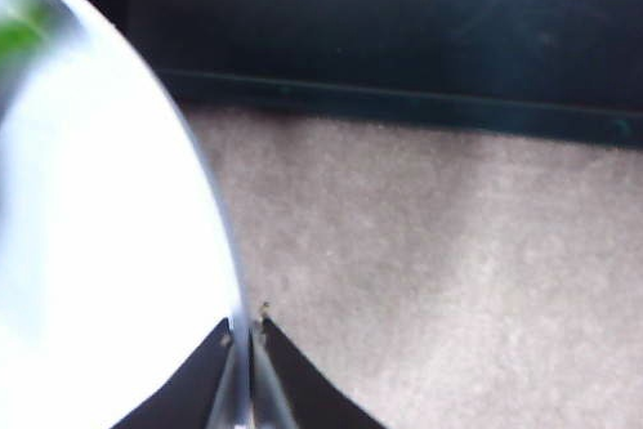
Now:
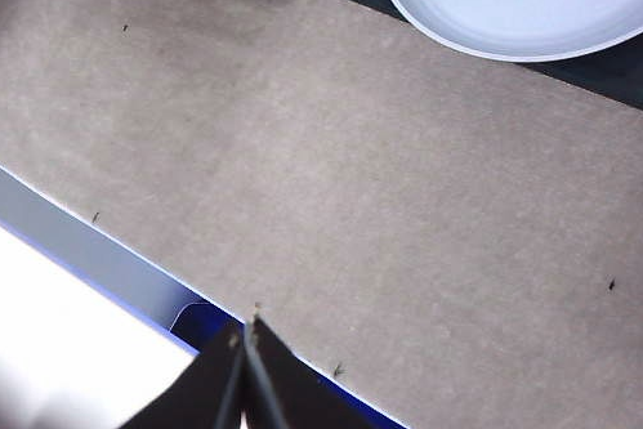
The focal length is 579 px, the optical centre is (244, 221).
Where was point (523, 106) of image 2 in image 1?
[423, 196]
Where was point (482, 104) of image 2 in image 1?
[359, 209]
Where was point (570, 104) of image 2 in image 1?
[497, 175]
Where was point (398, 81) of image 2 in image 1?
[230, 202]
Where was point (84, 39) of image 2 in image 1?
out of view
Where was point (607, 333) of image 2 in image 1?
out of view
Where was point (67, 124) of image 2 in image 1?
out of view
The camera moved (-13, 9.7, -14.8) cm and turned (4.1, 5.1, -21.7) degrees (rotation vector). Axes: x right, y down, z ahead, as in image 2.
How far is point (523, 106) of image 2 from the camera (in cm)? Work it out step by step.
In image 1: (423, 196)
Lens distortion: small
With the camera's turn undone = (423, 196) rotated by (-4.1, -5.1, 21.7) degrees = (359, 294)
Parallax in y = 294 - 106 = 188 px
Pixels from centre = 294 - 221 = 73 px
Depth = (focal length * move down - pixels from centre * move ahead) / parallax = (579 * 9.7 - 73 * (-14.8)) / 188 = (5616.3 - (-1080.4)) / 188 = 6696.7 / 188 = 35.6 cm
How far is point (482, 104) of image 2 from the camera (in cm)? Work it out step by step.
In image 1: (359, 209)
Lens distortion: small
With the camera's turn undone = (359, 209) rotated by (-4.1, -5.1, 21.7) degrees = (296, 283)
Parallax in x = 296 - 482 = -186 px
Pixels from centre = 296 - 244 = 52 px
Depth = (focal length * move right - pixels from centre * move ahead) / parallax = (579 * (-13) - 52 * (-14.8)) / (-186) = (-7527 - (-769.6)) / (-186) = -6757.4 / (-186) = 36.3 cm
